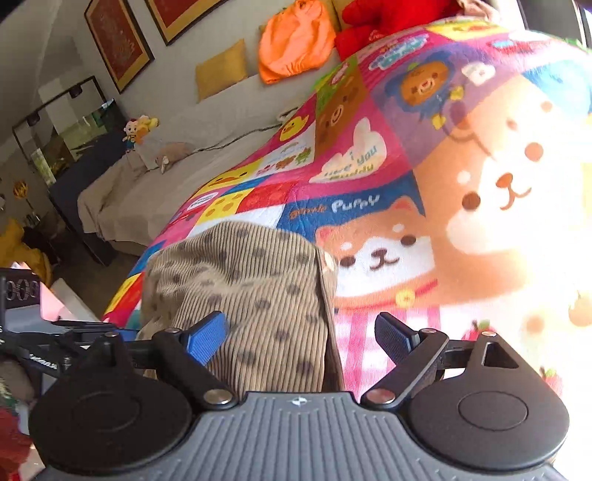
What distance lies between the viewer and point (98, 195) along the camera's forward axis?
1.670m

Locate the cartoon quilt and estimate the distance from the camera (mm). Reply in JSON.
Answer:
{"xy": [425, 166], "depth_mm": 298}

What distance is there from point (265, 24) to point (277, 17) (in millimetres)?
120

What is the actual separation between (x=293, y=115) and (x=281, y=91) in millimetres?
307

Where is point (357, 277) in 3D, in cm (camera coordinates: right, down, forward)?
(5.4, 2.5, 25.1)

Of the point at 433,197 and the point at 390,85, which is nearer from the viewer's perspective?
the point at 433,197

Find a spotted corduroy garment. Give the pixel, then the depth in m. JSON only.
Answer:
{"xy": [251, 289], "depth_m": 0.175}

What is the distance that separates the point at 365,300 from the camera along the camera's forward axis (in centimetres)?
22.8

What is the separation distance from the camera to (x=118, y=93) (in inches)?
70.49

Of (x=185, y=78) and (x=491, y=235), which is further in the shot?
(x=185, y=78)

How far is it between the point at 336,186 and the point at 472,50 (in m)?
0.295

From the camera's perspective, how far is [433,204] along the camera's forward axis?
0.269m

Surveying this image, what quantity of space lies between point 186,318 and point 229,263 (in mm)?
61

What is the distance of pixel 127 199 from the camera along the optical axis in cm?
134.9

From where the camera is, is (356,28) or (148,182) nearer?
(356,28)

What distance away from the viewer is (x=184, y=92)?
1.525m

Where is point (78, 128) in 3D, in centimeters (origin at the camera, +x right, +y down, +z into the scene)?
(-207.8, -114.5, 179.9)

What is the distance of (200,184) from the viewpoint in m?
0.916

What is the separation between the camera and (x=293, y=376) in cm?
13.6
